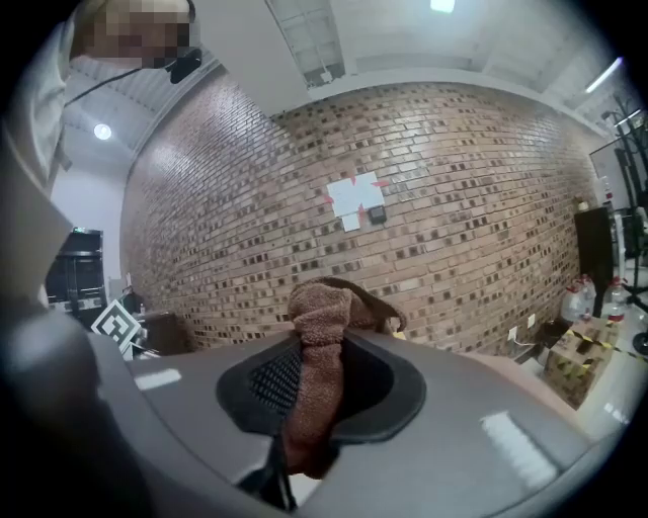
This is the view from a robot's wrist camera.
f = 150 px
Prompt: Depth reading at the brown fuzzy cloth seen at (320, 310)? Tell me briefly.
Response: The depth of the brown fuzzy cloth seen at (320, 310) is 0.100 metres.

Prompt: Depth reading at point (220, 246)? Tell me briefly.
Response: The depth of point (220, 246) is 1.106 metres.

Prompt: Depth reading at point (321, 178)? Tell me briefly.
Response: The depth of point (321, 178) is 0.910 metres.

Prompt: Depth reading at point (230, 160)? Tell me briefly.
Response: The depth of point (230, 160) is 1.114 metres.

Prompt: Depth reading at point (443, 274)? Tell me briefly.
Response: The depth of point (443, 274) is 0.737 metres.

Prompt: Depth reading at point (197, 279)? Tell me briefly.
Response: The depth of point (197, 279) is 1.179 metres.

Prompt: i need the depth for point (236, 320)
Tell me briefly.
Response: Point (236, 320) sits 1.058 metres from the camera.

